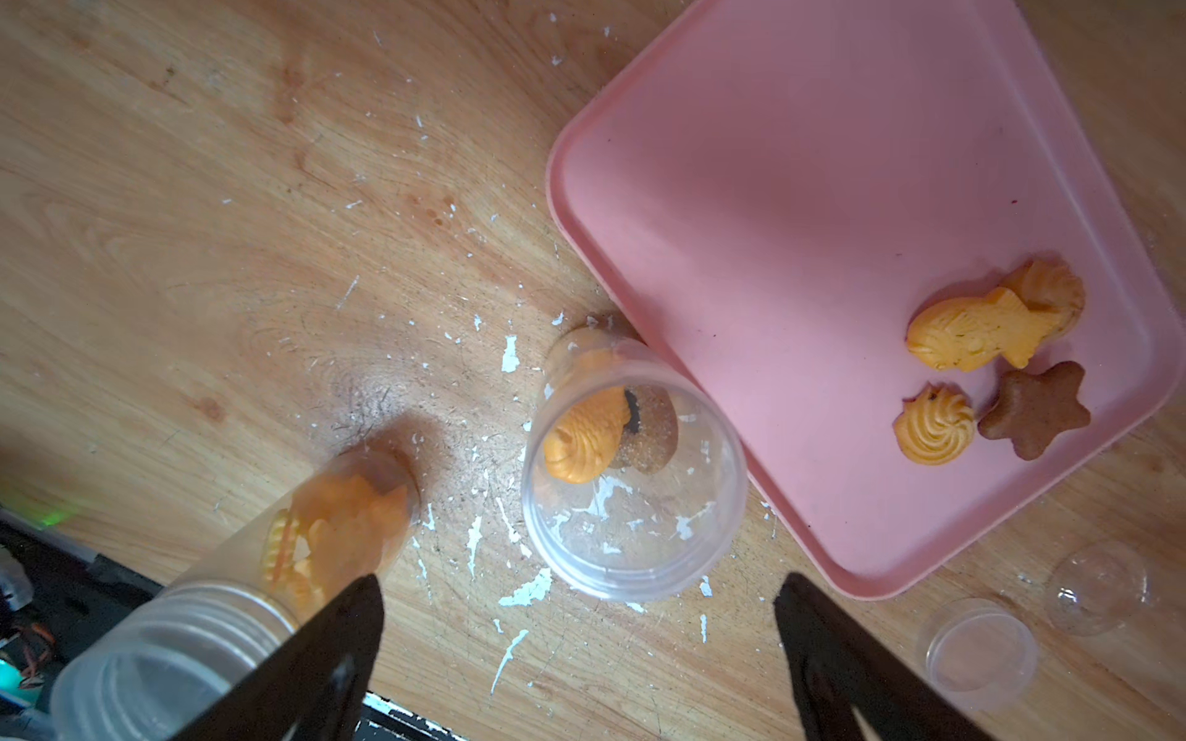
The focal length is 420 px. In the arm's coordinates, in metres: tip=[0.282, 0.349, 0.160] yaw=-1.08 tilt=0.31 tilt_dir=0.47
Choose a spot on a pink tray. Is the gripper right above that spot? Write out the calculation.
Pink tray: at (825, 160)
Spot straight below the gripper: (582, 469)
Gap right in the image ≈ 0.124 m
Gap up in the image ≈ 0.126 m
Image right, in the arm's axes = (cos(yaw), sin(yaw)) = (cos(-1.08), sin(-1.08)) = (0.471, -0.882)
Image up, in the arm's axes = (-sin(yaw), cos(yaw)) = (0.882, 0.471)
Move = gap right * image right + gap up * image up = 0.124 * (0.471, -0.882) + 0.126 * (0.882, 0.471) = (0.170, -0.050) m
Target = tip + move = (0.282, 0.349) + (0.170, -0.050) = (0.452, 0.299) m
Length of the move = sqrt(0.170^2 + (-0.050)^2) = 0.177 m
Lined up (within 0.02 m)? 0.177 >= 0.02, so no
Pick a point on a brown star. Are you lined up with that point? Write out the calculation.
Brown star: at (1035, 410)
Spot straight below the gripper: (582, 469)
Gap right in the image ≈ 0.238 m
Gap up in the image ≈ 0.008 m
Image right, in the arm's axes = (cos(yaw), sin(yaw)) = (cos(-1.08), sin(-1.08)) = (0.471, -0.882)
Image up, in the arm's axes = (-sin(yaw), cos(yaw)) = (0.882, 0.471)
Move = gap right * image right + gap up * image up = 0.238 * (0.471, -0.882) + 0.008 * (0.882, 0.471) = (0.119, -0.206) m
Target = tip + move = (0.282, 0.349) + (0.119, -0.206) = (0.401, 0.143) m
Length of the move = sqrt(0.119^2 + (-0.206)^2) = 0.238 m
Lined up (within 0.02 m)? 0.238 >= 0.02, so no
